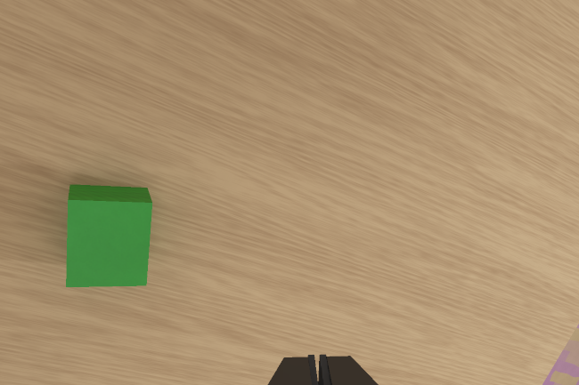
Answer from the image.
### Relative move from jaws to the surface at (116, 10), in centimetres? Reply in plain English.
About 6.6 cm to the left, 5.5 cm up and 13.3 cm forward.

### Relative to the gripper's current aim, how far over and up or down is the surface at (66, 124), in centimetres? Reply in plain English.
It needs 8.8 cm to the left and 1.5 cm up.

### Give the along-axis distance from the fingertip plane to the surface at (544, 132). I need it in centimetres. Reply in plain English.
It's 18.7 cm.

